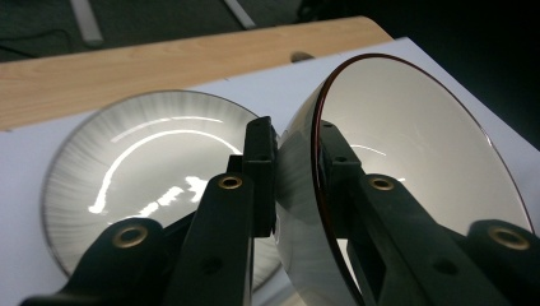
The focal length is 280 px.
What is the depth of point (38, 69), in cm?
28.3
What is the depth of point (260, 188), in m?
0.08
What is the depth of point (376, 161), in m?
0.16
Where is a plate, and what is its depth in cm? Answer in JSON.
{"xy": [145, 172], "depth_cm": 22.9}
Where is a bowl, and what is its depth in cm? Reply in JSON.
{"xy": [409, 167], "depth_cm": 15.4}
